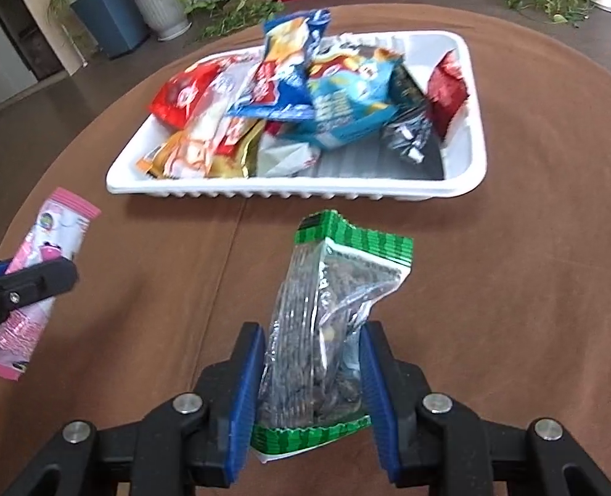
**Question:** Does the spot at pixel column 418, row 122 fall at a range of less than 10 cm from the camera?
**Answer:** no

**Question:** Does the spot at pixel column 491, row 323 fall at a range of less than 30 cm from the camera?
**Answer:** yes

**Question:** Does the spot at pixel column 525, row 39 fall at a range of less than 50 cm from the camera?
**Answer:** yes

**Question:** Does the spot at pixel column 349, row 387 fall at a range of less than 20 cm from the camera?
**Answer:** yes

**Question:** Does the spot at pixel column 109, row 52 fall at a range of less than 93 cm from the camera?
**Answer:** no

